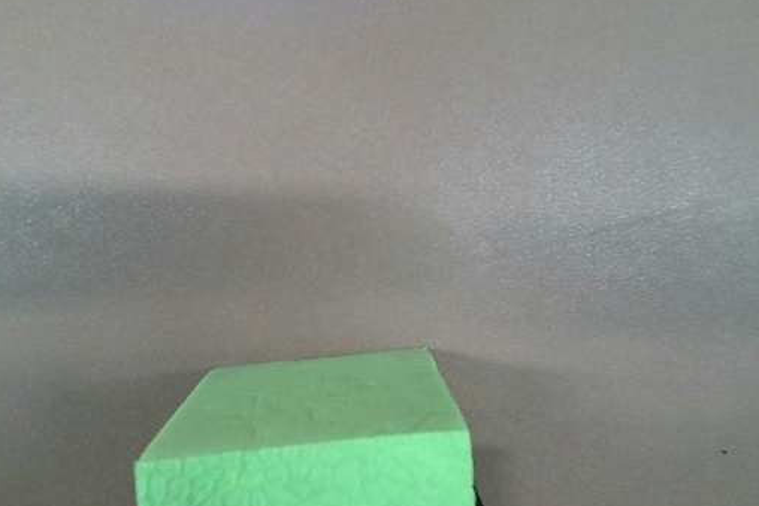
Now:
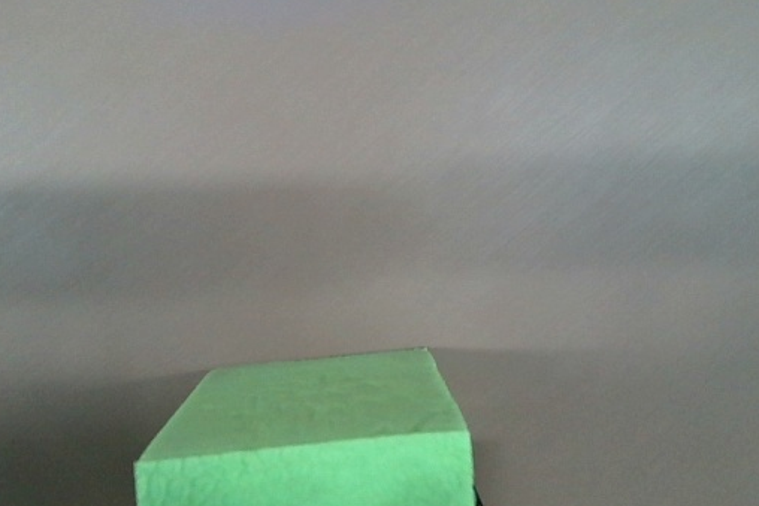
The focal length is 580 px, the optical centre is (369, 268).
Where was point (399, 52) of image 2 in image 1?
[177, 276]
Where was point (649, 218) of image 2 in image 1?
hidden
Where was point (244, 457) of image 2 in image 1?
moved
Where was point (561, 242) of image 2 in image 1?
hidden
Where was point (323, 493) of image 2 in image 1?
moved
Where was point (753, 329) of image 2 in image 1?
out of view
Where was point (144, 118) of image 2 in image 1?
out of view
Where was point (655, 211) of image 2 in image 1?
hidden
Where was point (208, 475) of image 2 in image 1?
moved
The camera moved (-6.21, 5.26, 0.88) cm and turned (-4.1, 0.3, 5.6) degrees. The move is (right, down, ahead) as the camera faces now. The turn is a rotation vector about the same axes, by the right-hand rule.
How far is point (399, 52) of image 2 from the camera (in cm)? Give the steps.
Match in image 1: (177, 276)
Lens distortion: small
Without the rotation = (177, 276) rotated by (4.1, -0.3, -5.6) degrees = (173, 253)
Parallax in x = 173 - 399 = -226 px
Pixels from centre = 173 - 369 = -196 px
Depth = (focal length * move right - pixels from centre * move ahead) / parallax = (580 * (-6.21) - (-196) * 0.88) / (-226) = (-3601.8 - (-172.48)) / (-226) = -3429.32 / (-226) = 15.2 cm
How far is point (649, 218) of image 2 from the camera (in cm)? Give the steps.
Match in image 1: hidden, so can't triangulate
Depth by eye ~ 15.9 cm
